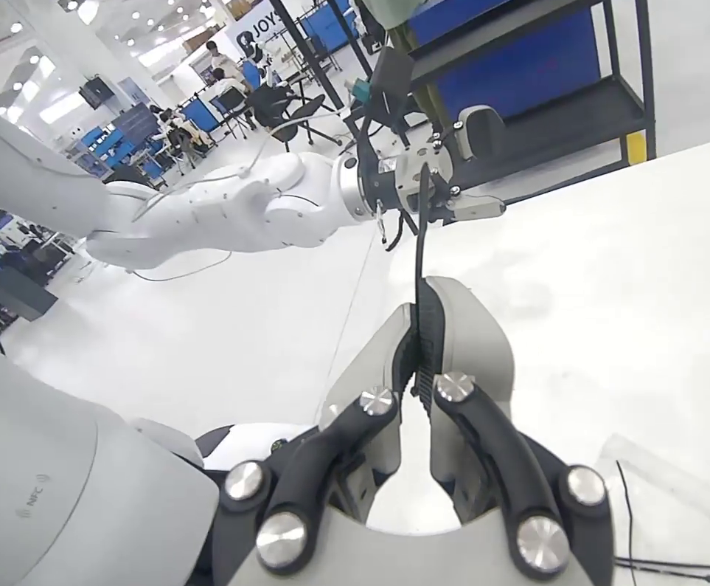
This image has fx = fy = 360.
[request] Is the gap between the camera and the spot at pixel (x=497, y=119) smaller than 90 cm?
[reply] yes
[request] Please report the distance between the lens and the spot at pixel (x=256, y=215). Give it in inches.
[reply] Its depth is about 17.3 in.
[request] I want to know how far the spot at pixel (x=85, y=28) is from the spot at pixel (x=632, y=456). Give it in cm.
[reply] About 655.7 cm, straight-line.
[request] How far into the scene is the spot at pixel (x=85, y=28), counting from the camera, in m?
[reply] I'd say 4.548 m.
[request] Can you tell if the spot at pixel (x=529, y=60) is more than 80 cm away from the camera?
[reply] yes
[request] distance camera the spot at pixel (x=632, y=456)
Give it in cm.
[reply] Its depth is about 23.2 cm.
